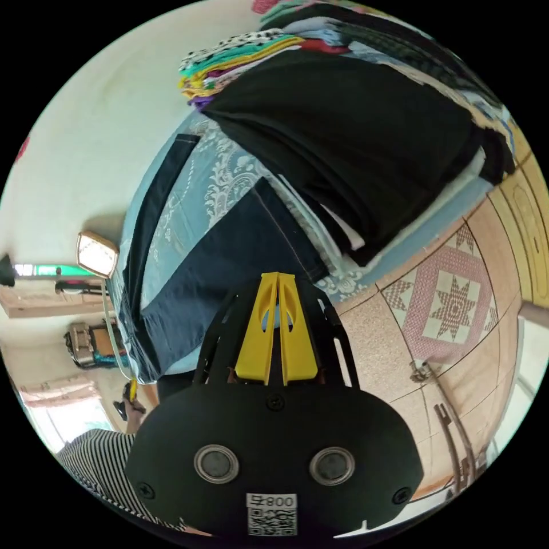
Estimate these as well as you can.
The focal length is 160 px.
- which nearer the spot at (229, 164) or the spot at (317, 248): The spot at (317, 248).
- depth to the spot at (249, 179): 13 inches.
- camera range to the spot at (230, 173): 14 inches.
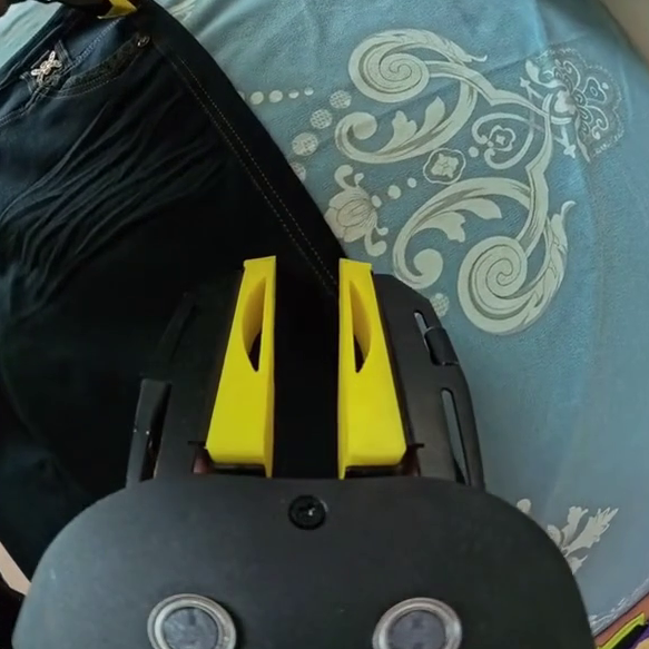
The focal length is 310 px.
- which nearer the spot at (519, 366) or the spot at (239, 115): The spot at (239, 115).
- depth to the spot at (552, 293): 8 inches.
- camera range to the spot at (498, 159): 8 inches.
